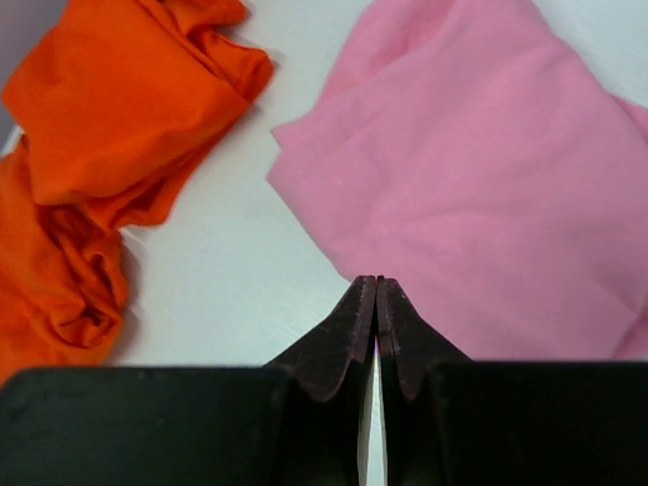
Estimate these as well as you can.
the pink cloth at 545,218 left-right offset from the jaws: 0.091 metres right
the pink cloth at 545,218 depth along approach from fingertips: 0.092 metres
